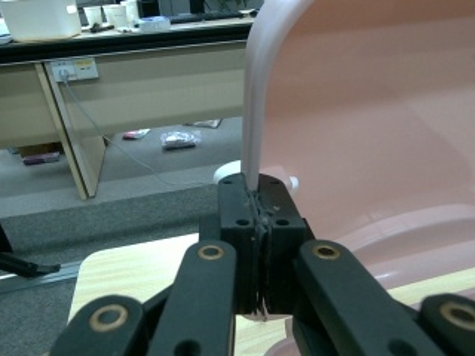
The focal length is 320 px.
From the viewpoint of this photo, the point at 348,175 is 0.180 m away.
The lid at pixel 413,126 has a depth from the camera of 0.184 m.
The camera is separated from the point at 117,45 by 0.843 m.
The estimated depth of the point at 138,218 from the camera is 1.430 m.
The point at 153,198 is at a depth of 1.562 m.
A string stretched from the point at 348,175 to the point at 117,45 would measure 0.842 m.
